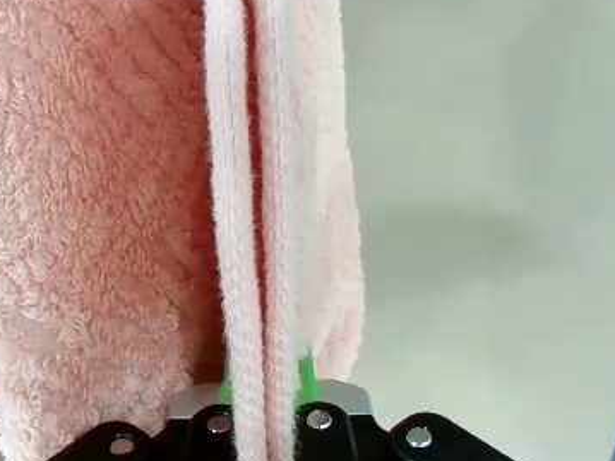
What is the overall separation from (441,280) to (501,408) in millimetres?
161

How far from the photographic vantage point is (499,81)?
48.7 cm

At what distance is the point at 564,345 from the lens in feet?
1.841

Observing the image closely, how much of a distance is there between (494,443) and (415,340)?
15.5 centimetres

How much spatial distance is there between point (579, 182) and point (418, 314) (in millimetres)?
189

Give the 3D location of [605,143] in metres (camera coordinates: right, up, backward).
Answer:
(0.258, 0.071, -0.491)

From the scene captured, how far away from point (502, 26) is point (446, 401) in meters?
0.359

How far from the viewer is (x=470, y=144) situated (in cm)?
50.8

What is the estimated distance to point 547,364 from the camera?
570 mm

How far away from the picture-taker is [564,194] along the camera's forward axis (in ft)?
1.679

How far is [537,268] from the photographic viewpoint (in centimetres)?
53.8

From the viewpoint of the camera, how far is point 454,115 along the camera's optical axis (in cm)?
50.2

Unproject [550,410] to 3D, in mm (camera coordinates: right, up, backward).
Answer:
(249, -187, -588)

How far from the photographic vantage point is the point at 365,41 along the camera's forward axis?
49.1 cm

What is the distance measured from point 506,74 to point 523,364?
0.907 ft

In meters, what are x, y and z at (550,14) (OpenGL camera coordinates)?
(0.202, 0.173, -0.461)

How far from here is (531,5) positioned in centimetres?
46.2
